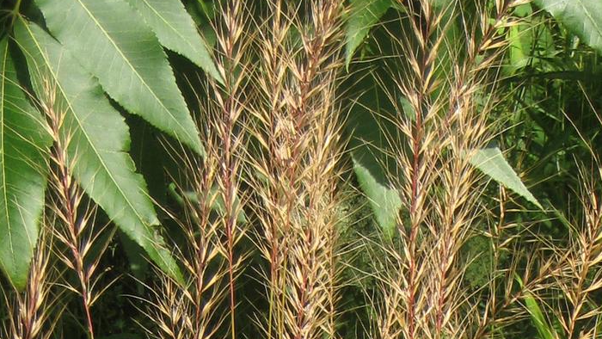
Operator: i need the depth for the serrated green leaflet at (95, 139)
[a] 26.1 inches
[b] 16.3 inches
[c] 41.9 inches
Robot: a
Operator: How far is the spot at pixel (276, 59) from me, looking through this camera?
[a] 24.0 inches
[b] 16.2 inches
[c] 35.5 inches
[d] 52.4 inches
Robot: a
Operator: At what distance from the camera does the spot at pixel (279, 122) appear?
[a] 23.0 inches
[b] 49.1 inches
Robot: a
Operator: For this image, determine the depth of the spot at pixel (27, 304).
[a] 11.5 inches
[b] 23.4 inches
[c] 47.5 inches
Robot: b
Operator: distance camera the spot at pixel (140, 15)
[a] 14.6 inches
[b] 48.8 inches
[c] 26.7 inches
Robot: c
